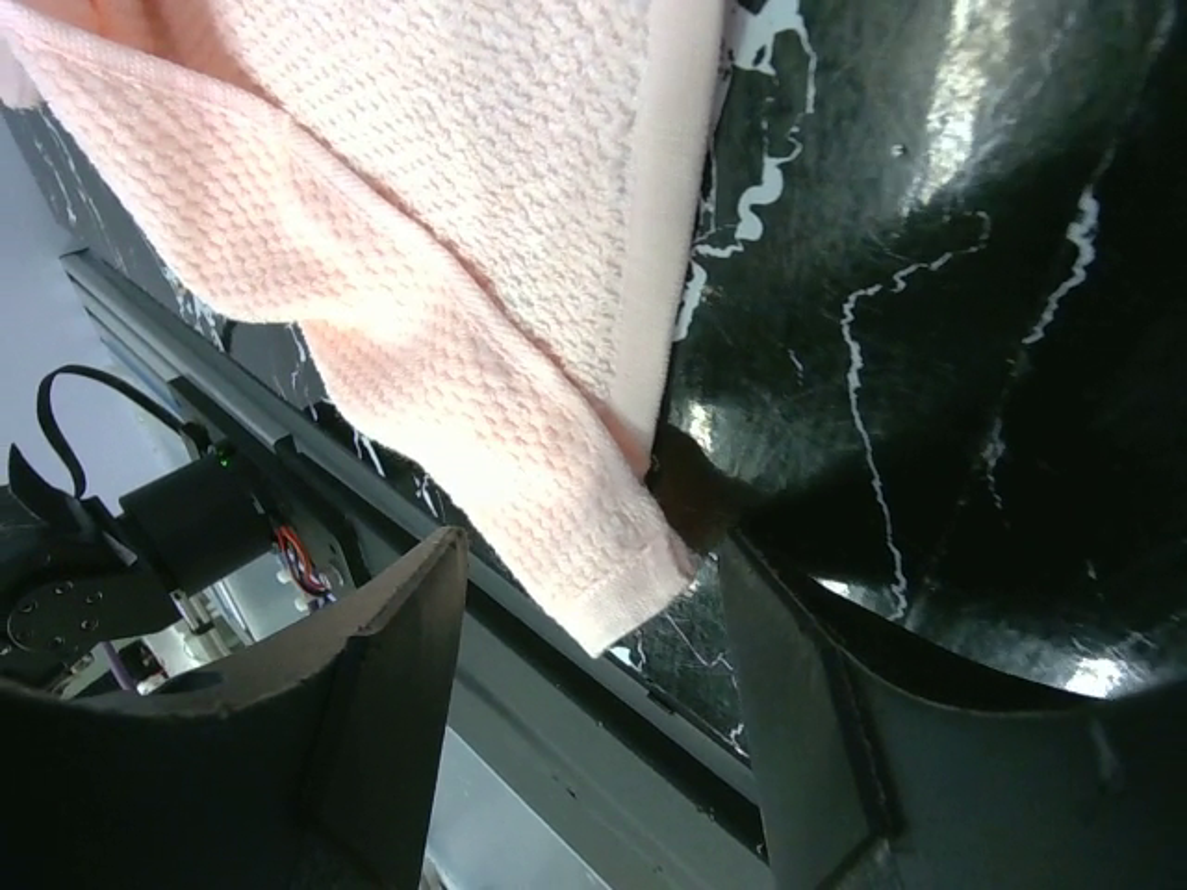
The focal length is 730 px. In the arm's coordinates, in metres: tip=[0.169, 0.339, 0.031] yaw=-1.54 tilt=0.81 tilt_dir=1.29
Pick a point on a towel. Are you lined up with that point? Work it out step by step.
Towel: at (447, 186)
Going straight down, the gripper lands at: (633, 518)
Error right in the picture: about -0.060 m
Error up in the picture: about 0.057 m
Picture right, in the arm's axes = (cos(yaw), sin(yaw)) = (cos(-1.54), sin(-1.54)) = (0.031, -1.000)
Picture up, in the arm's axes = (-sin(yaw), cos(yaw)) = (1.000, 0.031)
Move = error right * picture right + error up * picture up = -0.060 * (0.031, -1.000) + 0.057 * (1.000, 0.031) = (0.055, 0.062) m
Target = tip + move = (0.169, 0.339) + (0.055, 0.062) = (0.224, 0.401) m
Distance to move = sqrt(0.055^2 + 0.062^2) = 0.083 m
Lined up (within 0.02 m)? 0.083 >= 0.02, so no
